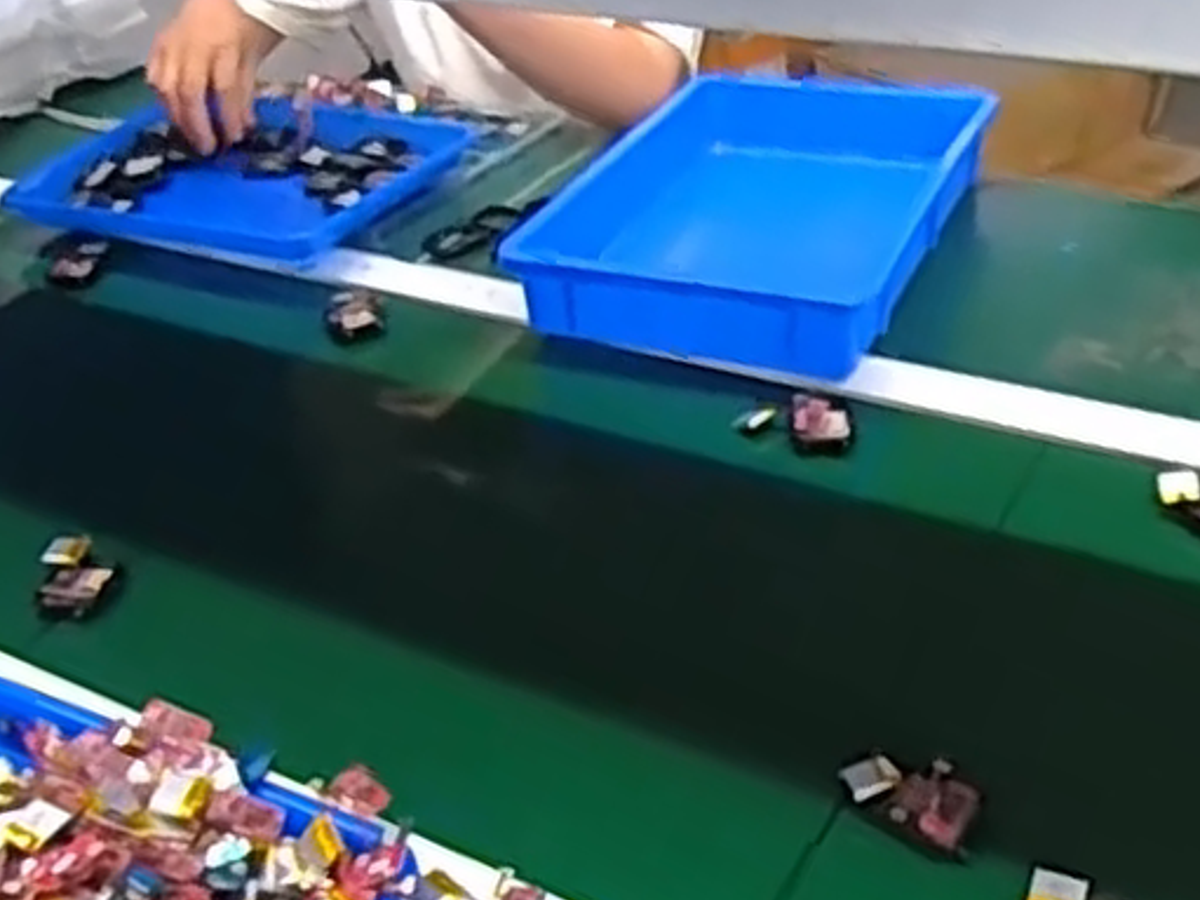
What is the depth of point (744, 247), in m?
1.04
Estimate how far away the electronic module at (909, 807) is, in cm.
61.6
